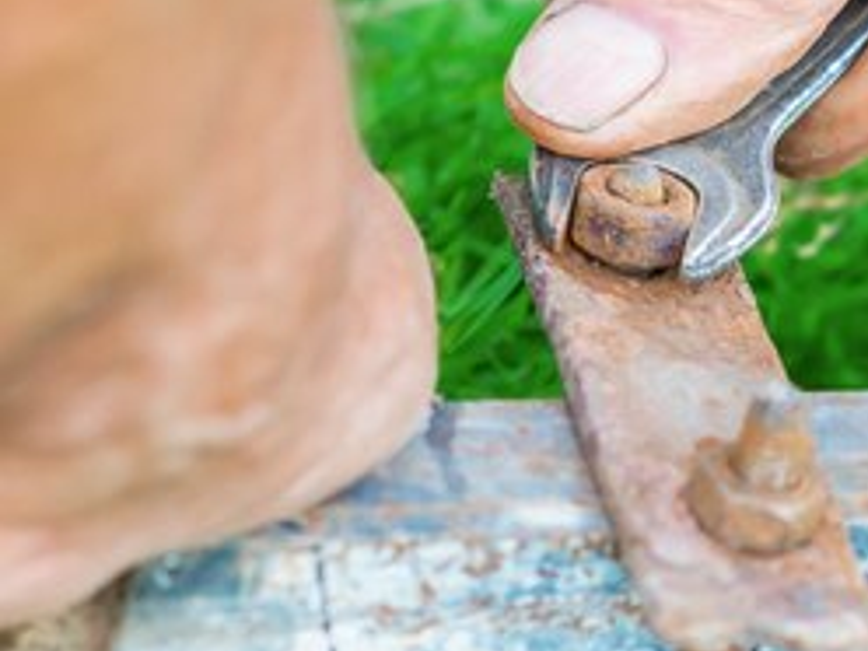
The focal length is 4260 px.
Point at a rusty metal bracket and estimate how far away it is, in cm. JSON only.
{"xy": [677, 435], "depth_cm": 68.4}
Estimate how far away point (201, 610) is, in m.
0.668
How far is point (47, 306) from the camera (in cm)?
59.5
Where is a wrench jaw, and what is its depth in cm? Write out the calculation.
Pixel: (708, 183)
Opposite edges: (533, 194), (778, 208)
Size in the image = √((778 - 533)² + (208 - 194)²) = 245 px
Actual size ≈ 4.3 cm
Depth = focal length × actual size / size in the image = 4260 × 4.3 / 245 = 74.8 cm
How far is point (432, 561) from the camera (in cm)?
67.4
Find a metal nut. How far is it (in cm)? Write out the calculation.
Pixel: (761, 481)
Opposite edges: (740, 551), (789, 386)
Size in the image = √((789 - 740)² + (551 - 386)²) = 172 px
Actual size ≈ 2.6 cm
Depth = focal length × actual size / size in the image = 4260 × 2.6 / 172 = 64.4 cm
